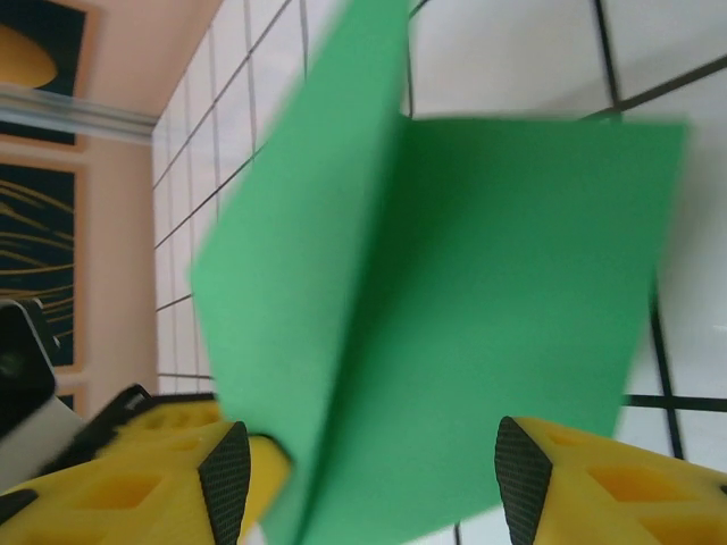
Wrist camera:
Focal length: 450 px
For the fingertips to be even with the creased bright green paper sheet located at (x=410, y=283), the arm must advance 0.054 m.
The lateral offset of the creased bright green paper sheet from the gripper fingertips is 0.012 m right.
